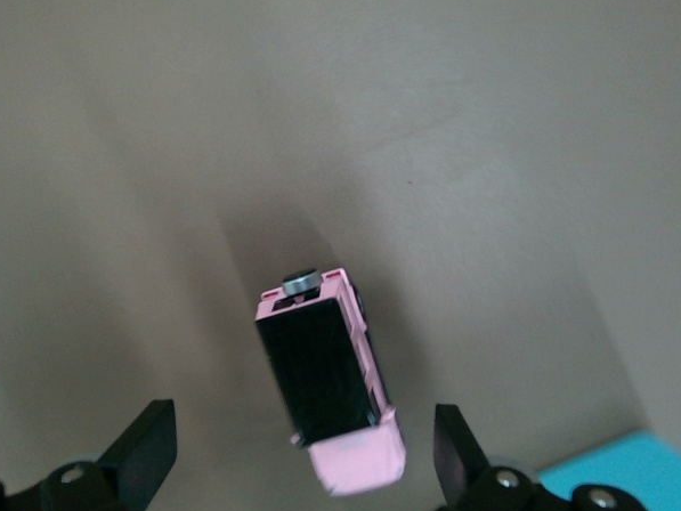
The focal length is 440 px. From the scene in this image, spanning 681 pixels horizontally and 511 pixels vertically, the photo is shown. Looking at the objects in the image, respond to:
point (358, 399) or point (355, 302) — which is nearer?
point (358, 399)

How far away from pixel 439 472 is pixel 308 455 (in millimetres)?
159

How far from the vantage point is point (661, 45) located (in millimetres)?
237

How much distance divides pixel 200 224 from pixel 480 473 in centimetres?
20.6

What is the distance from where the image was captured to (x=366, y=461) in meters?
0.21

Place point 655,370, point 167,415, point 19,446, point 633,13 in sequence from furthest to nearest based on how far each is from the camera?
1. point 19,446
2. point 655,370
3. point 633,13
4. point 167,415

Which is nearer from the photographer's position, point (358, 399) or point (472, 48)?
point (358, 399)

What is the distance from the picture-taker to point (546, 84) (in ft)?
0.80

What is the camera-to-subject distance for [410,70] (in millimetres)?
245

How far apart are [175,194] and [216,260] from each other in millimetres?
46

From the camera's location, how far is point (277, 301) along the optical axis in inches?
8.07

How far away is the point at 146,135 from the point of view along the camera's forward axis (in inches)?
10.10

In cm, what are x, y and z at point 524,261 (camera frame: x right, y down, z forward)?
(10.7, 0.4, 25.6)

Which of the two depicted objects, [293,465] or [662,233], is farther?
[293,465]

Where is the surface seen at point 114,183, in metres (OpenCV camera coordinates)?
(-0.135, -0.043, 0.261)

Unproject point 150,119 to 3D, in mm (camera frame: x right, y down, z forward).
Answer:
(-111, -80, 255)

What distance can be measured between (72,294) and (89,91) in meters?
0.12

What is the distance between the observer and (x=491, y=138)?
24.8cm

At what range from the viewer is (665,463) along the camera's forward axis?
22.8 cm

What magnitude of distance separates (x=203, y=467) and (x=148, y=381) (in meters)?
0.07

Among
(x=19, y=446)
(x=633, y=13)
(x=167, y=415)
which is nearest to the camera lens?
(x=167, y=415)

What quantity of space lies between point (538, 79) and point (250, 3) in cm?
16.6

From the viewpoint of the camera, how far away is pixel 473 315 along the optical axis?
26.1cm
